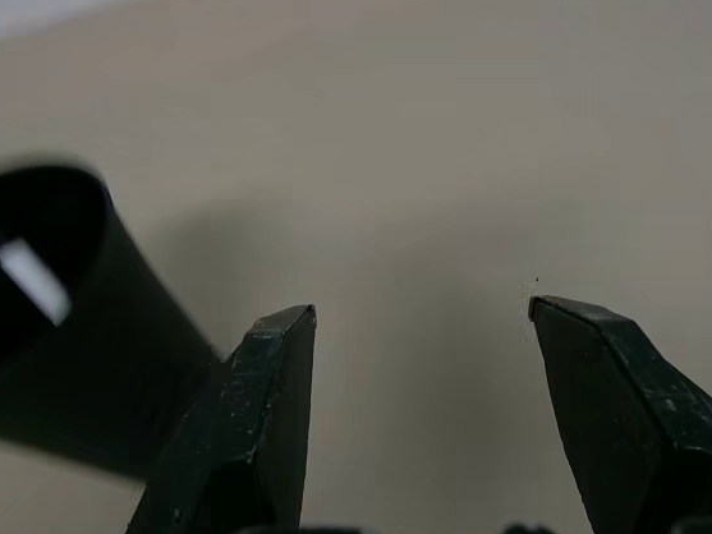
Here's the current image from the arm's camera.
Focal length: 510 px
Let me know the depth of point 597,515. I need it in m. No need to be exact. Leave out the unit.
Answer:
0.07
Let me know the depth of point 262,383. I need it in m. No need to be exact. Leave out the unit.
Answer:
0.07
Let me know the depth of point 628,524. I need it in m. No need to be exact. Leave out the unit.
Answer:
0.07
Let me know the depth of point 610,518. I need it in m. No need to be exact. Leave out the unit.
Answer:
0.07
